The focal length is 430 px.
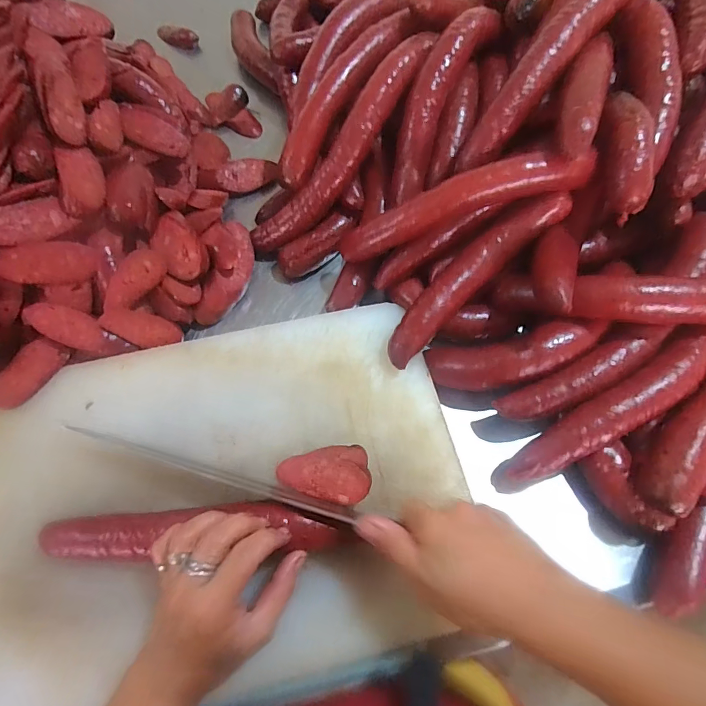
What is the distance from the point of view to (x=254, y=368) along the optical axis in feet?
1.349

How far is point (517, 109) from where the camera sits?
390 millimetres

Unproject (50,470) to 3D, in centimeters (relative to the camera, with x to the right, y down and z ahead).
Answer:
(-26.3, 10.2, 37.2)

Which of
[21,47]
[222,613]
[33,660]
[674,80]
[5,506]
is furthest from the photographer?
[21,47]

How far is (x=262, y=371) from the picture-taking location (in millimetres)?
410

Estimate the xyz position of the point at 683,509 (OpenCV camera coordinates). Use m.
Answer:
(0.253, 0.119, 0.327)

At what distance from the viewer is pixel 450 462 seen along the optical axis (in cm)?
37.9

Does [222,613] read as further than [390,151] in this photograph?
No

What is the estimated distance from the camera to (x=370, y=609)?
1.088ft

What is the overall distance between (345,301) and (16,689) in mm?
403

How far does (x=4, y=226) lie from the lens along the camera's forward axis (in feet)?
1.256

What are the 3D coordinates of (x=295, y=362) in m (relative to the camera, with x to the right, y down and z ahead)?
(-0.056, 0.009, 0.419)

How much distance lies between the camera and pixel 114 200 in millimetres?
431

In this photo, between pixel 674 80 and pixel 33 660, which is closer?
pixel 33 660

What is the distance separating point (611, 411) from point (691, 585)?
5.61 inches

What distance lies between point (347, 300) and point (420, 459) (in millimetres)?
182

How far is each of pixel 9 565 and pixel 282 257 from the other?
1.186 ft

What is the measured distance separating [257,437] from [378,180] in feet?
1.003

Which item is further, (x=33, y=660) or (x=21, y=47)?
(x=21, y=47)

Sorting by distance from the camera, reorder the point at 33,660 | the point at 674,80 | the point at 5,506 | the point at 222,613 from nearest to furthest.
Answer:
the point at 222,613 → the point at 33,660 → the point at 5,506 → the point at 674,80

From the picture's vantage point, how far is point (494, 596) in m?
0.248

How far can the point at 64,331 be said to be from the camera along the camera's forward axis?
1.340ft

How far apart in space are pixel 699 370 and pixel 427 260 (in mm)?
256
